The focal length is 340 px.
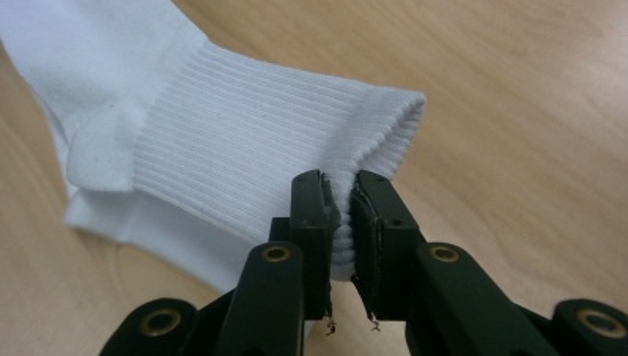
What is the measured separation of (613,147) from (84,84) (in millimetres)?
260

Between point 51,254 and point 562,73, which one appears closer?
point 51,254

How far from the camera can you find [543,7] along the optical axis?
225 mm

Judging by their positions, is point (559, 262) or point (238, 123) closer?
point (238, 123)

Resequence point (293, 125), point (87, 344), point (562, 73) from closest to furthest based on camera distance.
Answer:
1. point (293, 125)
2. point (87, 344)
3. point (562, 73)

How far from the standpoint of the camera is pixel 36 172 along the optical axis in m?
0.19

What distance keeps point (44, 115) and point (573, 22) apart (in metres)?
0.34

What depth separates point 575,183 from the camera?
0.17 metres

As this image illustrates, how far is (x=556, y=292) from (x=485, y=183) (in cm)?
5.7

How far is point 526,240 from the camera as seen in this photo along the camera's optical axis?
0.535 feet

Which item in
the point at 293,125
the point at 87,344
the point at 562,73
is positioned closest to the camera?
the point at 293,125

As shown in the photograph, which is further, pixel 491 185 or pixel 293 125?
pixel 491 185

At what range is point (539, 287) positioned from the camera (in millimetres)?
154

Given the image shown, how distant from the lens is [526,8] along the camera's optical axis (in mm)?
226

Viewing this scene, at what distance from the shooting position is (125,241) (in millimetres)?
170

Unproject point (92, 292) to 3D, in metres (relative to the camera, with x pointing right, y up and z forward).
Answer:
(-0.108, -0.056, 0.163)

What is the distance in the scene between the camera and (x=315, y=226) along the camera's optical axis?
2.91 inches

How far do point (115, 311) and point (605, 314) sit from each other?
0.18 meters

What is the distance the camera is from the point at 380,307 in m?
0.08

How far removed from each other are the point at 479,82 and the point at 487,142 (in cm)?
4.1

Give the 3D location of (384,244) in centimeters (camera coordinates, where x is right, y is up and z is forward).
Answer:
(1.5, -1.4, 7.3)

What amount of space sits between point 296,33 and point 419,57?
0.266ft

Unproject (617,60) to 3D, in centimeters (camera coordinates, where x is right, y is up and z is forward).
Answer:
(17.9, 6.9, 20.4)
